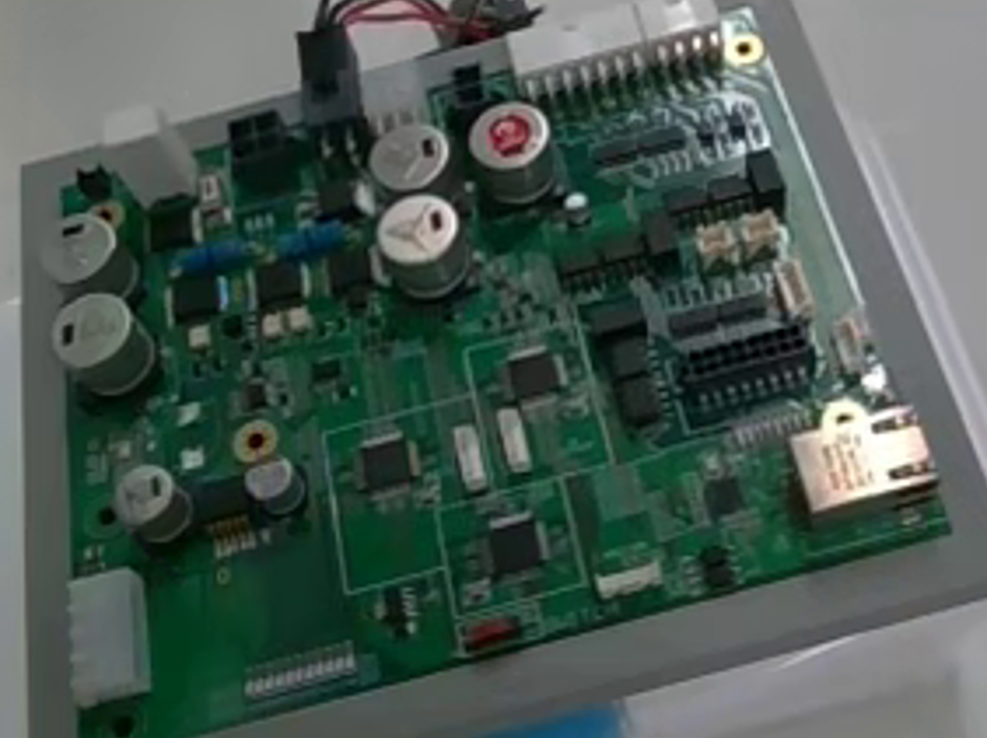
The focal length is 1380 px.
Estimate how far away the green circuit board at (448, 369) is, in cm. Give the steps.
Real span ≈ 17.0 cm
Edges: (71, 467), (843, 267)
Span in the image = √((843 − 71)² + (467 − 267)²) = 797 px
Distance from the camera = focal length × real span ÷ span in the image = 1380 × 17.0 ÷ 797 = 29.4 cm
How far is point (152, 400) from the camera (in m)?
0.298
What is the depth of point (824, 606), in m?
0.260
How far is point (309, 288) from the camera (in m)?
0.307
